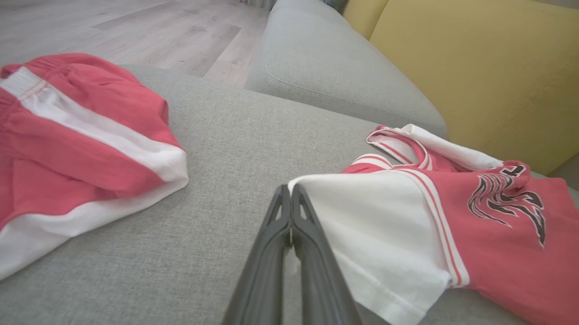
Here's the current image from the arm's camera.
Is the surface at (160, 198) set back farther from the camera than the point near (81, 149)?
yes
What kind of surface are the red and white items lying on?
They are lying on a grey fabric surface that looks like a sofa seat.
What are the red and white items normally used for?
Wearing as clothes
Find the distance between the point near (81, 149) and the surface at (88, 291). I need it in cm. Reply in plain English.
Roughly 7.9 cm in a straight line.
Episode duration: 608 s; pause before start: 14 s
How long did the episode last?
The episode lasted 608 seconds.
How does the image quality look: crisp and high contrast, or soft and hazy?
Soft and slightly hazy
